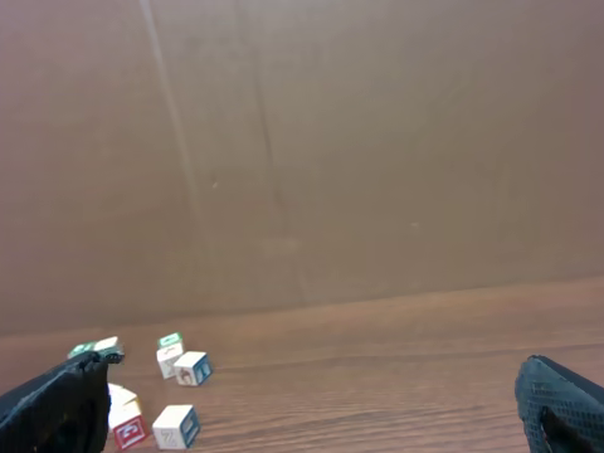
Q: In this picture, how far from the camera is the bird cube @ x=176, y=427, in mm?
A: Somewhere near 401mm.
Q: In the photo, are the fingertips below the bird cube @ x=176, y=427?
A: No.
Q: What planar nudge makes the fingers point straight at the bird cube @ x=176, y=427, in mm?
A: Shift it 145mm to the left and 278mm down.
